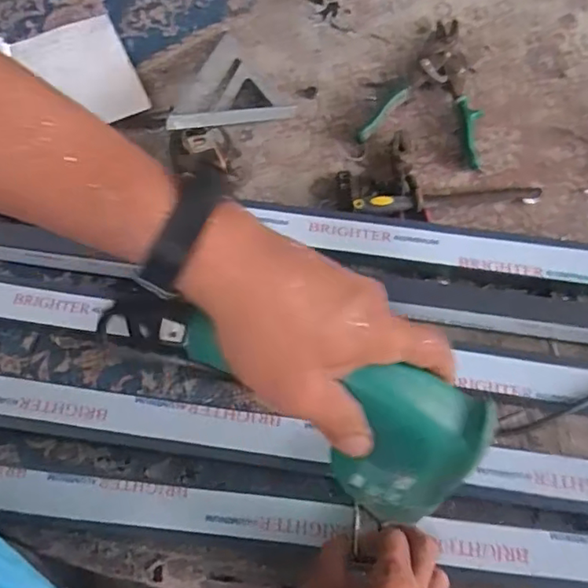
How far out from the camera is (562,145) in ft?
2.425

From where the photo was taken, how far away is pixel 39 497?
21.41 inches

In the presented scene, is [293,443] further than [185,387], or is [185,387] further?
[185,387]

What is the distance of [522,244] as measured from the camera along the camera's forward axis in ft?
2.078

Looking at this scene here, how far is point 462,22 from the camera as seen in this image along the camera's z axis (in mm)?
825

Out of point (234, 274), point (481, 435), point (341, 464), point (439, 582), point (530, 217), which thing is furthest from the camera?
point (530, 217)

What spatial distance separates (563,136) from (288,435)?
0.510 metres

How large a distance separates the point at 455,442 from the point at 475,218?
42.1 centimetres

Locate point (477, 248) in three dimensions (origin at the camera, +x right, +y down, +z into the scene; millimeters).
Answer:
(196, -49, 635)

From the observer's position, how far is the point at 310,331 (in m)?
0.282

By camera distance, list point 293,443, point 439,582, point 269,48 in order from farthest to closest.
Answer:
point 269,48
point 293,443
point 439,582

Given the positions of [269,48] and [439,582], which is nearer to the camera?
[439,582]

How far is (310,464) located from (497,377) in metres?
0.202

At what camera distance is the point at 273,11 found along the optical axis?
0.845 metres

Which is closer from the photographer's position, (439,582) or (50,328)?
(439,582)

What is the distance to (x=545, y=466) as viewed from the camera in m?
0.549

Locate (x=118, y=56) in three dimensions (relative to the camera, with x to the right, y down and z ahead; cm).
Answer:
(-23.8, -32.1, 80.6)

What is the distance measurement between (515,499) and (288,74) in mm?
584

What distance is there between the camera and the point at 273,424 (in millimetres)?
570

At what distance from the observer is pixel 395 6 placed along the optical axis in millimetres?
848

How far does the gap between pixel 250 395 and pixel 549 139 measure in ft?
1.607

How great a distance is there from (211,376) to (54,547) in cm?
21.3

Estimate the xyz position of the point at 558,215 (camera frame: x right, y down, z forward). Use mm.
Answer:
(308, -91, 692)
